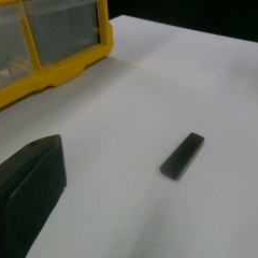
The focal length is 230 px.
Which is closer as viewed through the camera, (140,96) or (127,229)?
(127,229)

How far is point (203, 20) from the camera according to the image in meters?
0.62

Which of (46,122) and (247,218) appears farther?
(46,122)

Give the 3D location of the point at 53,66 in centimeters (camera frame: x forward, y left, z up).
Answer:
(31.6, 10.0, 8.3)

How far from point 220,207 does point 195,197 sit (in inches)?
0.86

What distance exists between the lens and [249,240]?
0.531 ft

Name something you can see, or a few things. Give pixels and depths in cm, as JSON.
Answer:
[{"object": "bar", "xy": [182, 156], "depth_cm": 21.6}]

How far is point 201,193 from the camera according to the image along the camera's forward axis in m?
0.19

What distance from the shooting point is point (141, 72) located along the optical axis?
357 millimetres

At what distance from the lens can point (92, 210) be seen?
0.603 ft

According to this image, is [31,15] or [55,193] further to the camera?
[31,15]

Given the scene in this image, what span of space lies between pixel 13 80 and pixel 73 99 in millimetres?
71

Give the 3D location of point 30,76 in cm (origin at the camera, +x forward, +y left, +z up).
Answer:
(29.6, 12.0, 6.4)

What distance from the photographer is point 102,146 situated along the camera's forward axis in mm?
236

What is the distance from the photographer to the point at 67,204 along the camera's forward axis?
188 mm

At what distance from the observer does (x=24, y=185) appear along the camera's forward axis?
6.8 cm

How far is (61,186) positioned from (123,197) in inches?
4.33

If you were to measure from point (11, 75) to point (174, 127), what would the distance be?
0.20 m
